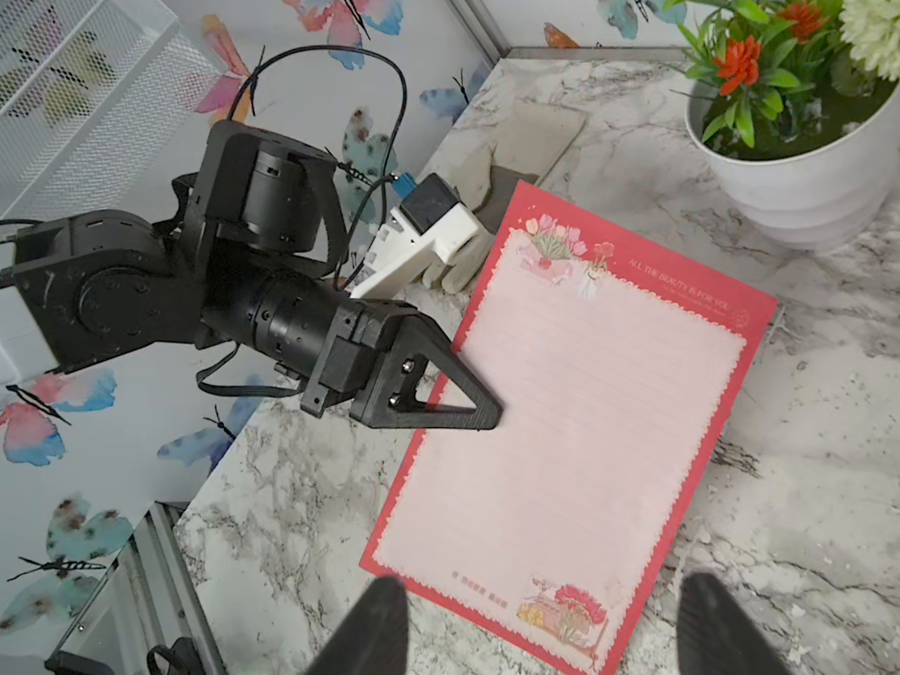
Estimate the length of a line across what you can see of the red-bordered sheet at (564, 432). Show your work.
Real size ≈ 23.2 cm
Edges: (480, 624), (649, 241)
Size in the image = √((649 − 480)² + (624 − 241)²) = 419 px
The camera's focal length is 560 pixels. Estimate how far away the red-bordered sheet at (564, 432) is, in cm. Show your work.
Depth = focal length × real size / size in the image = 560 × 23.2 / 419 = 31.0 cm
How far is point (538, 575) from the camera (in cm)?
32.3
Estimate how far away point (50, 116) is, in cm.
51.9
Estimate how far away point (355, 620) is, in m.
0.08
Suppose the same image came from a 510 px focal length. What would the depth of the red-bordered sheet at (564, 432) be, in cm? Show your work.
Depth = focal length × real size / size in the image = 510 × 23.2 / 419 = 28.2 cm
